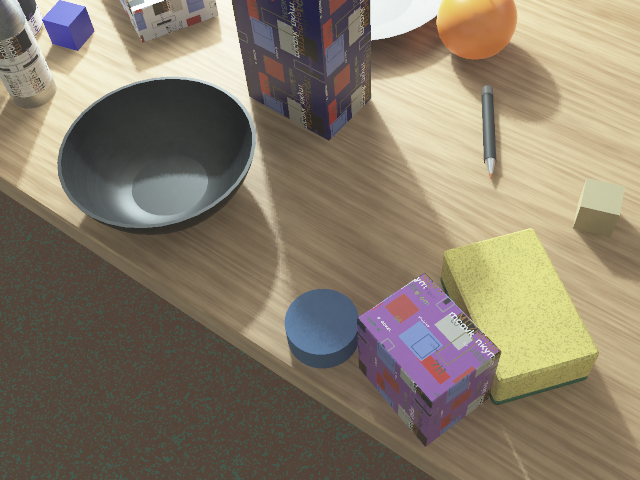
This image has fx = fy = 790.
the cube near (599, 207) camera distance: 616mm
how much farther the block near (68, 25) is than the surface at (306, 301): 182mm
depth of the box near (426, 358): 501mm
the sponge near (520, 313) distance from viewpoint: 555mm
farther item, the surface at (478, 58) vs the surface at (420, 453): the surface at (478, 58)
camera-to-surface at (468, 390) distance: 516mm
